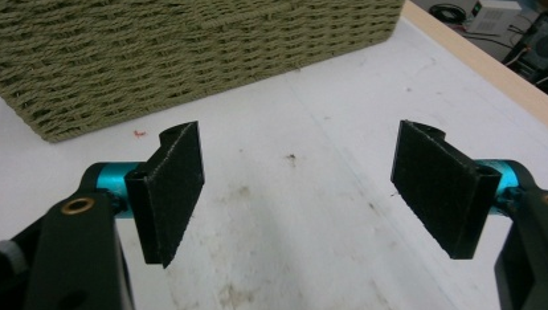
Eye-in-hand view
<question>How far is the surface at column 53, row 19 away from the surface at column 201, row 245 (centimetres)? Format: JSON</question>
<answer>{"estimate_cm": 17.7}</answer>
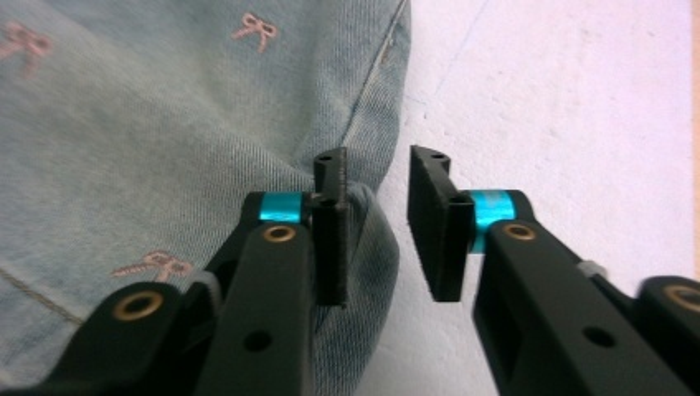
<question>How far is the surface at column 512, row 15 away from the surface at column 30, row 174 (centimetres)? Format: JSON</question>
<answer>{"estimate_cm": 25.5}</answer>
